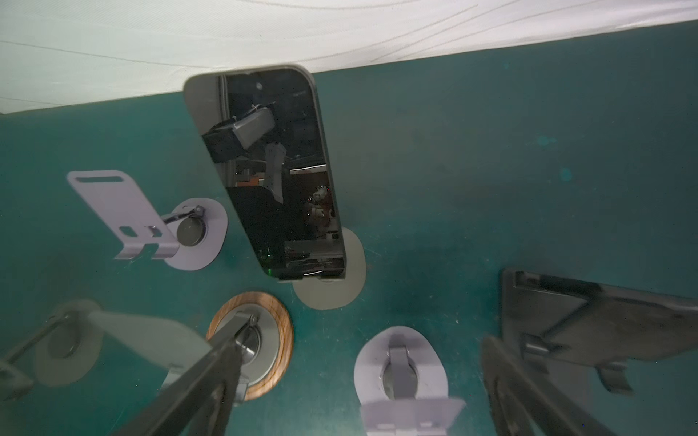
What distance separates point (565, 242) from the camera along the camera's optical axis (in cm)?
24.9

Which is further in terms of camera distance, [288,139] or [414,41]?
[414,41]

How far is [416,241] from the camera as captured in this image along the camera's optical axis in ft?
0.88

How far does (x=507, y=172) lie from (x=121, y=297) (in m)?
0.47

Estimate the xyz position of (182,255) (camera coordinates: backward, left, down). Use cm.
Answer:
(-29.3, 21.1, 5.0)

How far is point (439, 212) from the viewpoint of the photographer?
0.27 m

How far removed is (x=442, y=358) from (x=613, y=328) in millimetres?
134

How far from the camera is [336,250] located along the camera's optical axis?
0.20 m

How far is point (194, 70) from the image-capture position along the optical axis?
1.239 feet

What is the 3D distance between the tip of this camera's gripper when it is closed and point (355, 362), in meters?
0.17

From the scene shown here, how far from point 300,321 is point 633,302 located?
0.817 feet

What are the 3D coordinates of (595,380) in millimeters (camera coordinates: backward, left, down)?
(-216, -209, 140)

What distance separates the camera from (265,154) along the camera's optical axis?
0.15 m

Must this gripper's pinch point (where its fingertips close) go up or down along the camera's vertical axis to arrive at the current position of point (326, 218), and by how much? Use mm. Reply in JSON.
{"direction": "up", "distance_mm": 45}

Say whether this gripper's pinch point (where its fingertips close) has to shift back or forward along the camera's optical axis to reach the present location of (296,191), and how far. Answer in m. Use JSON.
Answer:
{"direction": "forward", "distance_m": 0.074}

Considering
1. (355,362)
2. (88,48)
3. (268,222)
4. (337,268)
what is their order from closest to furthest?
(268,222) < (337,268) < (355,362) < (88,48)

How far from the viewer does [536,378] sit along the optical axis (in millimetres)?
71

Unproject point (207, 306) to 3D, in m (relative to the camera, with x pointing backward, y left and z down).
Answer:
(-0.273, 0.169, 0.099)

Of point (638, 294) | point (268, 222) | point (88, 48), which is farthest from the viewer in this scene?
point (88, 48)

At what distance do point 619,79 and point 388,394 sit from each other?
42.2 centimetres

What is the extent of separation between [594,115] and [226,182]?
0.39 m

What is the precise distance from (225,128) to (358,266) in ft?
0.59

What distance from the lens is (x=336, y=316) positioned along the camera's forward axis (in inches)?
10.04

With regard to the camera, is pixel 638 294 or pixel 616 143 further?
pixel 616 143

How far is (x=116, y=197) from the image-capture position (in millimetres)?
216

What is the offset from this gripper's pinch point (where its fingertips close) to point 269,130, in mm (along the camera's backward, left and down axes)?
(-48, 50, -94)

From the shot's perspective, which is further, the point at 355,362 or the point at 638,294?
the point at 355,362
